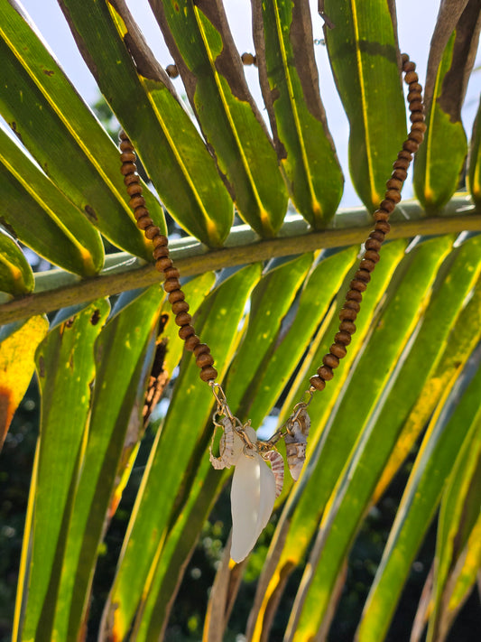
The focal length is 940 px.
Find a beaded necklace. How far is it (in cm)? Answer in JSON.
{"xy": [297, 425], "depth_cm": 42.1}
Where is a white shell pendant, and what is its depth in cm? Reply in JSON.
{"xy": [250, 499], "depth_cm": 39.3}
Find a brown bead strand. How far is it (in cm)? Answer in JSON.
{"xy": [377, 232], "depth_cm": 42.7}
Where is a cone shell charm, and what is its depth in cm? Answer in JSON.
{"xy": [297, 441], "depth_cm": 41.4}
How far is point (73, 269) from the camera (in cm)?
41.5
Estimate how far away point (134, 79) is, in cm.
38.5
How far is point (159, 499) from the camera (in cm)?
45.6
